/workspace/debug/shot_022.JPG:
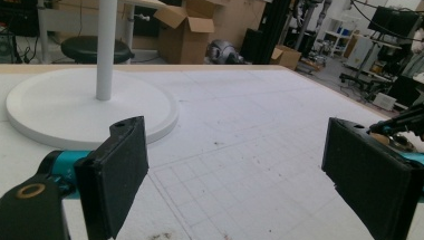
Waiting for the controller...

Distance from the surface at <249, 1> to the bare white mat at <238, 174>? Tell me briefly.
Around 3271 mm, point to point.
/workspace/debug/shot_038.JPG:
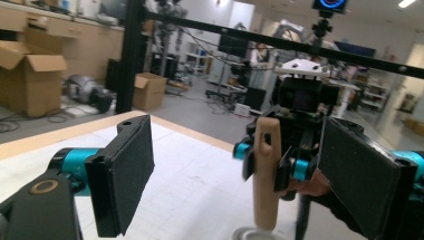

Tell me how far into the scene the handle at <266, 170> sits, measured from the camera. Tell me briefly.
Approximately 190 mm.
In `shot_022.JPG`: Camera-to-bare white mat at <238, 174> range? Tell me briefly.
Approximately 280 mm.
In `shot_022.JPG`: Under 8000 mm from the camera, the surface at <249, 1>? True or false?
true
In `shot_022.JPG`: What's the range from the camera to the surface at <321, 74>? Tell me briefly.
About 3626 mm.
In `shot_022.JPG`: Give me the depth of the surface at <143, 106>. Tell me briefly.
It's about 344 mm away.
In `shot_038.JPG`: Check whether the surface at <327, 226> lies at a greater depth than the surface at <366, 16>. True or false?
false
